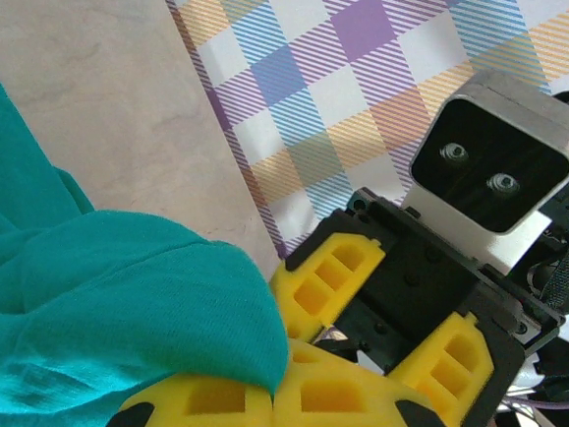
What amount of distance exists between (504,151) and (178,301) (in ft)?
0.368

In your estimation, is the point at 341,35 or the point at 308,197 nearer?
the point at 341,35

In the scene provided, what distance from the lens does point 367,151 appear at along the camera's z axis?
0.728m

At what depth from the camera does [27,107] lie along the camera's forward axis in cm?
35.9

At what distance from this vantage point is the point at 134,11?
0.592 metres

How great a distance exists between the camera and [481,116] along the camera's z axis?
0.413 ft

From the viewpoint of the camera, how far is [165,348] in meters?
0.071

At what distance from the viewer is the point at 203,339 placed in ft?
0.233

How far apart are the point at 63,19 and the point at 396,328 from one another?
50.3 cm

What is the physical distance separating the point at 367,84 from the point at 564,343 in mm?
491

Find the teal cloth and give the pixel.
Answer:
(108,291)

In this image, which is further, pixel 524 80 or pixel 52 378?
pixel 524 80

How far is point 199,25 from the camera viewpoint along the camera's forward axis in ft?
2.519

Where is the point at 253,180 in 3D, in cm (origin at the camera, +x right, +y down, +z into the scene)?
(-6.7, -6.9, 81.1)

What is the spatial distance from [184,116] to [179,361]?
59.3 centimetres

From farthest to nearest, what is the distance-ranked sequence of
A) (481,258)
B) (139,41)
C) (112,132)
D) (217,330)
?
1. (139,41)
2. (112,132)
3. (481,258)
4. (217,330)

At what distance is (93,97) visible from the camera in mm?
445

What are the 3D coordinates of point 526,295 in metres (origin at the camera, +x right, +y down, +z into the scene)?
(0.099, 0.033, 0.160)
